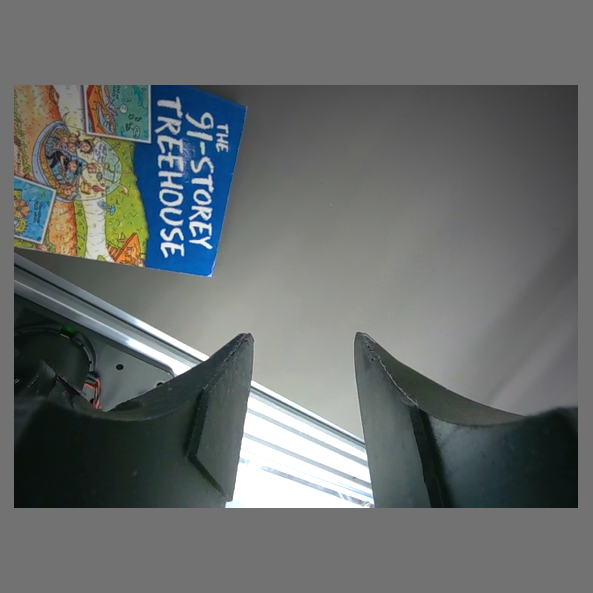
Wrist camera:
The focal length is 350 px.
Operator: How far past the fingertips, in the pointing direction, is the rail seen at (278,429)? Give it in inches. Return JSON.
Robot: {"result_in": 2.4}
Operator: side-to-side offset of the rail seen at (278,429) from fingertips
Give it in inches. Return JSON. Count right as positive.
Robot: {"right_in": -1.1}
